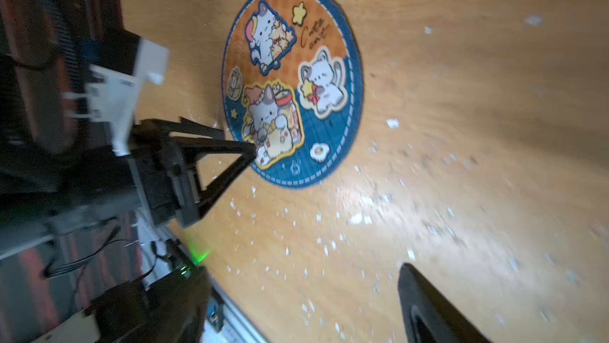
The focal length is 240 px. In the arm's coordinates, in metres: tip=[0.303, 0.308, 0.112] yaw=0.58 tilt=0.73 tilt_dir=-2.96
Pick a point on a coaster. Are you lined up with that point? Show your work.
Coaster: pixel (291, 70)
Spot straight below the gripper: (388, 195)
Error right in the image ≈ -0.092 m
Error up in the image ≈ 0.086 m
Image right, in the arm's axes = (cos(yaw), sin(yaw)) = (cos(0.58), sin(0.58)) = (0.836, 0.548)
Image up, in the arm's axes = (-sin(yaw), cos(yaw)) = (-0.548, 0.836)
Move = error right × image right + error up × image up = -0.092 × (0.836, 0.548) + 0.086 × (-0.548, 0.836) = (-0.124, 0.021) m
Goal = tip + move = (0.303, 0.308) + (-0.124, 0.021) = (0.179, 0.329) m
Distance to move = √((-0.124)² + 0.021²) = 0.126 m
Lined up (within 0.02 m)? 0.126 ≥ 0.02, so no
